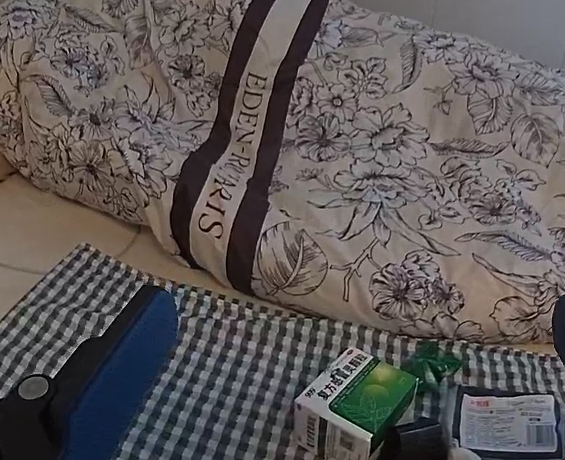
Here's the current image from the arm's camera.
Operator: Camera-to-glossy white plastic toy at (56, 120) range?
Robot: This photo doesn't show any glossy white plastic toy.
